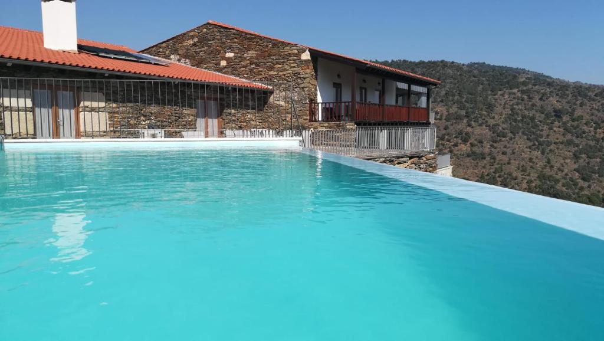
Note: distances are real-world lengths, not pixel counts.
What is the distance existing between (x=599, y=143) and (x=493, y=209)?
56.9m

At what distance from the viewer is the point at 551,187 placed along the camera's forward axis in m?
41.4

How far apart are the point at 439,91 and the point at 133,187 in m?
60.2

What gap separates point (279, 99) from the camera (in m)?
19.7

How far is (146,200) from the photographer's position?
4.33 metres

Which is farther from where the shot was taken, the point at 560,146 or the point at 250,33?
the point at 560,146

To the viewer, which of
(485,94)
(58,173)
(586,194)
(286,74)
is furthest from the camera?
(485,94)

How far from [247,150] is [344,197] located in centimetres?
764

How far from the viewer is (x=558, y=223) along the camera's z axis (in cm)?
337

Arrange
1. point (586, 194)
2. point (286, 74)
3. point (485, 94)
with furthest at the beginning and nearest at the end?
point (485, 94) > point (586, 194) > point (286, 74)

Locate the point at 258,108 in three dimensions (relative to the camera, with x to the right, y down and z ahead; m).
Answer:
(-1.95, -2.80, 19.62)

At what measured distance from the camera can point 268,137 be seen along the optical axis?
1522 cm

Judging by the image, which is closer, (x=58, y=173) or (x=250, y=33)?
(x=58, y=173)

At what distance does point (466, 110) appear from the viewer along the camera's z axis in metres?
56.0

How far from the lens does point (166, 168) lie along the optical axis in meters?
7.20

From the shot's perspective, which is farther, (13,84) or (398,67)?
(398,67)

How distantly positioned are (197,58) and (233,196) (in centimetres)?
1842

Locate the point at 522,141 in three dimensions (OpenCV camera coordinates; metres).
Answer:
(25.53, -3.38, 50.62)

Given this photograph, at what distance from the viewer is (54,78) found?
13984 millimetres

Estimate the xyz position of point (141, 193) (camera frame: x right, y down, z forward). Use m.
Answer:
(-1.75, 0.25, 4.77)

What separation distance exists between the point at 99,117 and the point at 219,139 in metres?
4.49

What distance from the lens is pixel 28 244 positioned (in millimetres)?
2793

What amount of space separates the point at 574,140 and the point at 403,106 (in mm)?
37911
